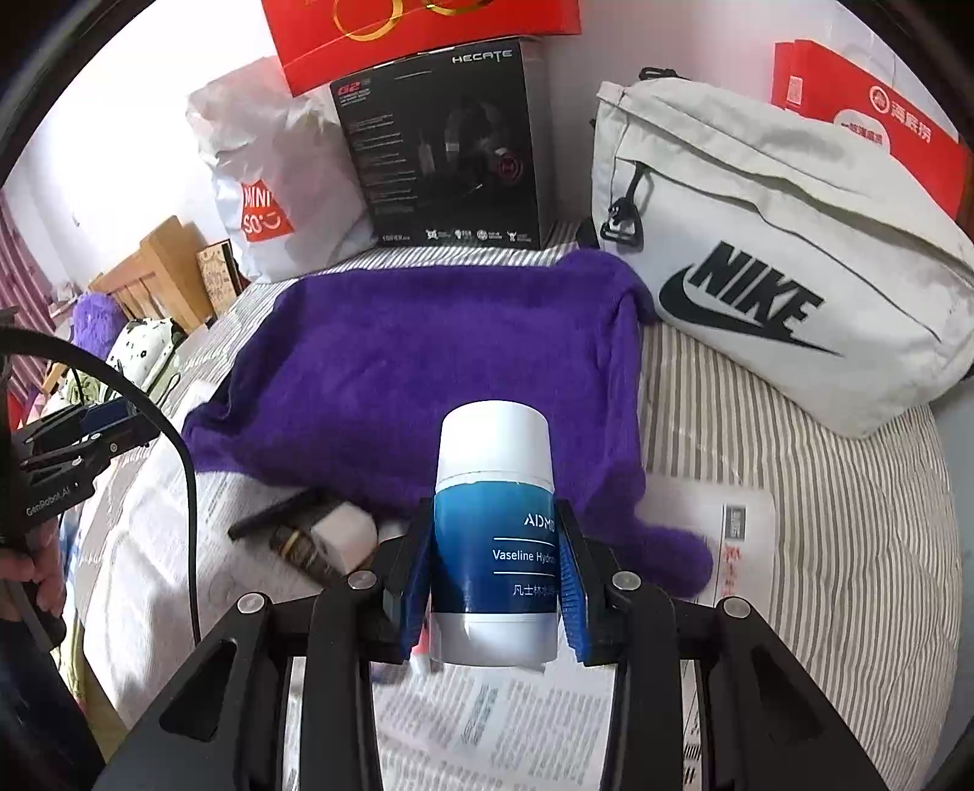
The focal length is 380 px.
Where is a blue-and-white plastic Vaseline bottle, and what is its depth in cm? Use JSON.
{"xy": [495, 542], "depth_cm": 8.8}
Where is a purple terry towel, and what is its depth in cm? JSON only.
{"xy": [339, 397], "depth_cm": 27.9}
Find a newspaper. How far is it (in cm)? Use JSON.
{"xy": [502, 729], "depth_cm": 13.5}
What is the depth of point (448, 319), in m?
0.313
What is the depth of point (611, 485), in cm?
17.4
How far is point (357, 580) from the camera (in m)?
0.072
